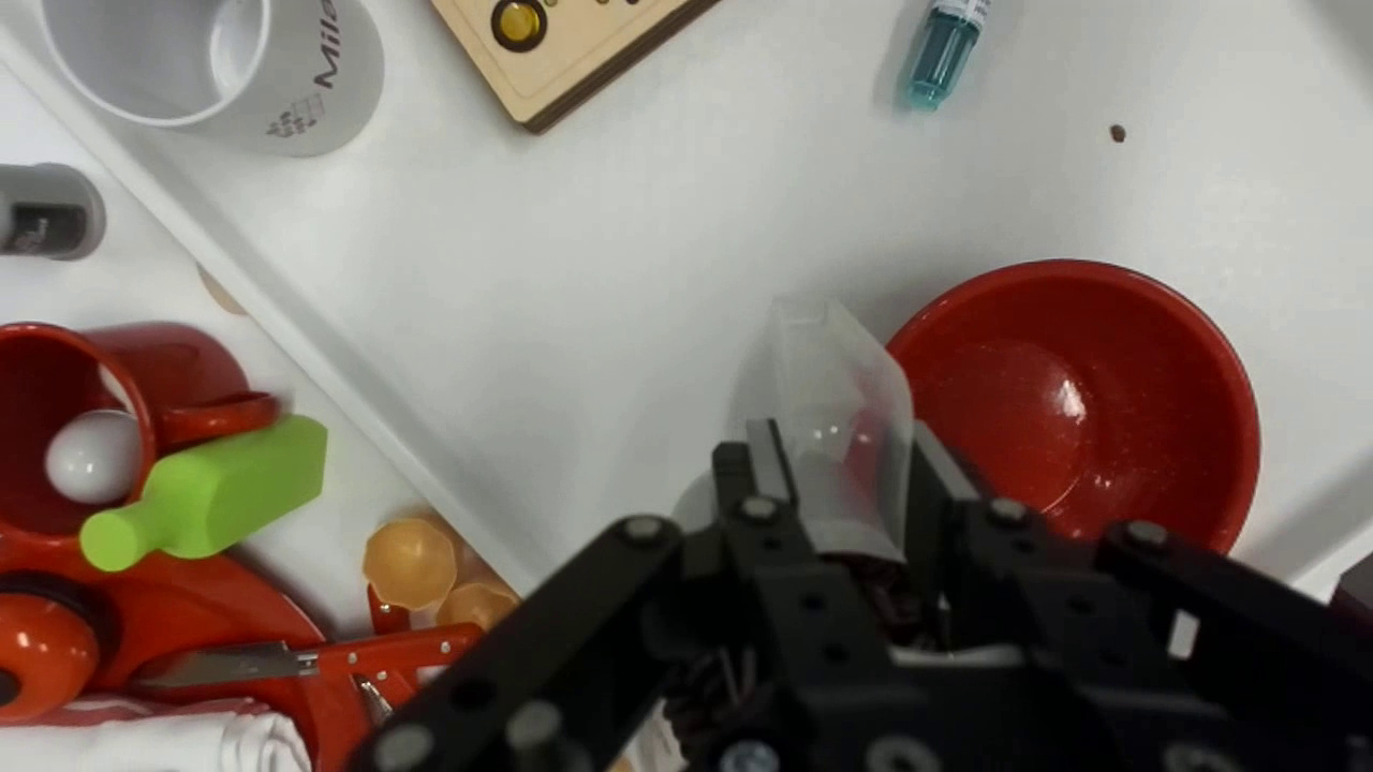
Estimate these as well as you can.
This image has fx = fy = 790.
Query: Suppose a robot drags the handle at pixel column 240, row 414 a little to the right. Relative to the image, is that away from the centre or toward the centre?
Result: toward the centre
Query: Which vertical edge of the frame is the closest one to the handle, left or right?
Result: left
